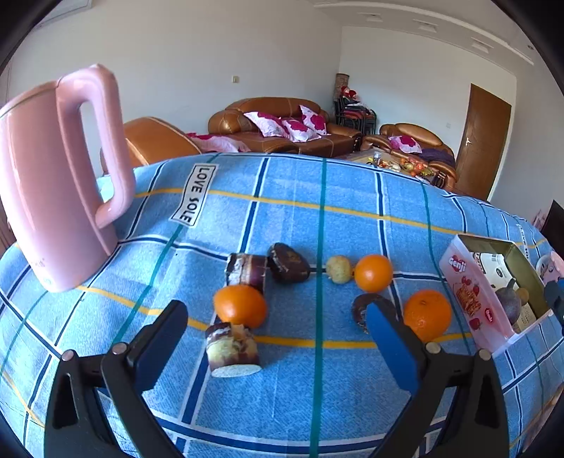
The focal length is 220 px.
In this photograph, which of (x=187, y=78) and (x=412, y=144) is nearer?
(x=187, y=78)

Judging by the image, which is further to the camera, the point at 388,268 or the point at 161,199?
the point at 161,199

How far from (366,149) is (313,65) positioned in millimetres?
1729

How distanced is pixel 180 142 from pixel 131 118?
4.130 ft

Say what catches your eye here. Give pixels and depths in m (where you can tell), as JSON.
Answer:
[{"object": "dark fruit", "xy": [287, 262], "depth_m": 0.178}, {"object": "tall pink kettle", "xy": [53, 176]}, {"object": "small yellowish fruit", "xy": [338, 270], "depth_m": 0.182}, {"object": "tin", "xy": [469, 292]}]

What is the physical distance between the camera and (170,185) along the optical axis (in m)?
0.257

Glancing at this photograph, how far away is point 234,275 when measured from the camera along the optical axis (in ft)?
0.530

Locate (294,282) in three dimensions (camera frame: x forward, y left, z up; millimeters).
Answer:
(183, -16, -35)

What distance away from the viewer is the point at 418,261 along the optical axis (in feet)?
0.712

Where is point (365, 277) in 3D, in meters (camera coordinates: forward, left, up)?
(0.175, -0.078, -0.032)

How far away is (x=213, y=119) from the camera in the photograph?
201.4 cm

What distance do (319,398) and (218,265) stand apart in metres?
0.145

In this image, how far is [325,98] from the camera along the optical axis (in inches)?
128.82

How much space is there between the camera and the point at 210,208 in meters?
0.239

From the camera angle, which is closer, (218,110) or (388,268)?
(388,268)

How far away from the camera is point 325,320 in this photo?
0.162m

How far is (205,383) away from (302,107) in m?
3.156

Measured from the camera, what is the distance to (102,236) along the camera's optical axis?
0.608 ft
